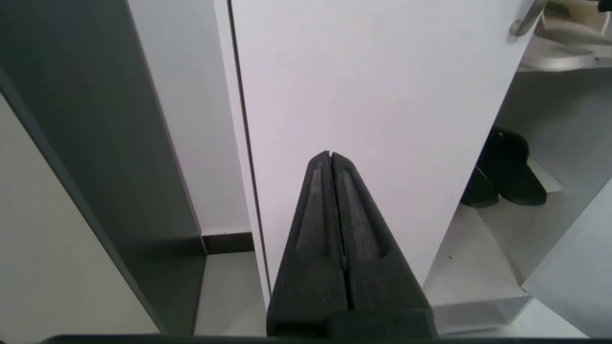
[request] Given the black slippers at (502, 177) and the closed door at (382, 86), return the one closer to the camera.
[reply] the closed door
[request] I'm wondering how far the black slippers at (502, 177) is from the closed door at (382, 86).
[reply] 13.5 in
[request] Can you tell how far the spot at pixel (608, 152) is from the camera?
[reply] 16.1 in
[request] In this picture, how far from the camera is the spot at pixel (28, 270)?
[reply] 14.9 in
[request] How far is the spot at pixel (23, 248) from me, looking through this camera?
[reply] 13.8 in
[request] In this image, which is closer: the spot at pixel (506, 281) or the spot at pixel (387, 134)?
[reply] the spot at pixel (387, 134)
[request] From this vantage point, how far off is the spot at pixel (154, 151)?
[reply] 19.9 in
